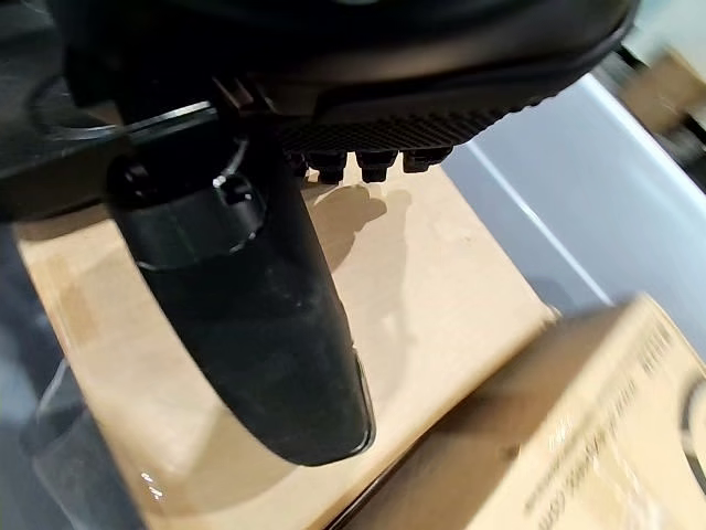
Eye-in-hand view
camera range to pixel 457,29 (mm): 43
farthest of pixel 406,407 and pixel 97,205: pixel 406,407
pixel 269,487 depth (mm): 122
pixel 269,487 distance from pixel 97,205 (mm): 116
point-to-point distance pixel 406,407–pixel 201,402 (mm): 84
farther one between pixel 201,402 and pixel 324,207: pixel 324,207
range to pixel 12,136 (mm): 96
